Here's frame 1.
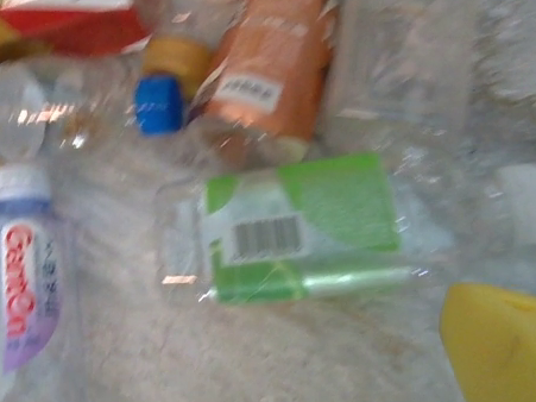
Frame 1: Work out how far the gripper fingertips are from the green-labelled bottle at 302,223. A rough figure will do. 9 cm
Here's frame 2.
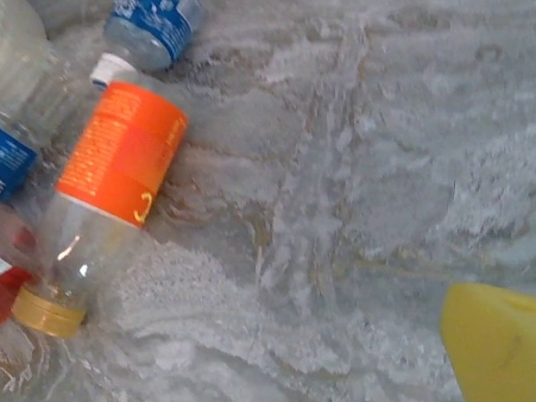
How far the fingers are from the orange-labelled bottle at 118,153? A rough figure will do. 18 cm
